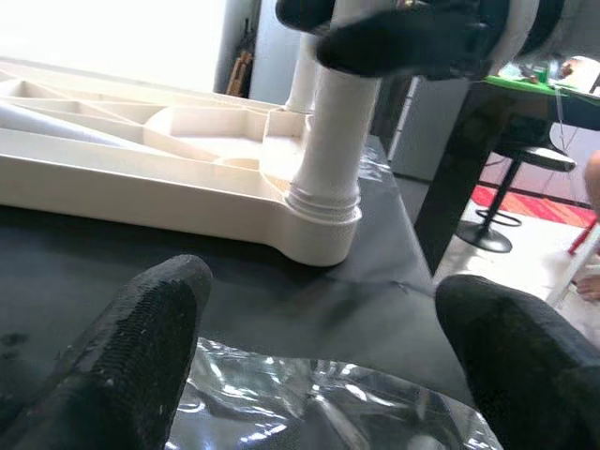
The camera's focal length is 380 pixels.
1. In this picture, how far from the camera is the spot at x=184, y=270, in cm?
8.8
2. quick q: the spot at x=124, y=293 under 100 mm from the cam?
Yes
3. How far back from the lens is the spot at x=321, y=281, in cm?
29.2
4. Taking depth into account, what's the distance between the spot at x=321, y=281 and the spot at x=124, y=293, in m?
0.227
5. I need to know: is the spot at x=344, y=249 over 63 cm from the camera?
No
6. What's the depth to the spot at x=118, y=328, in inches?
2.5
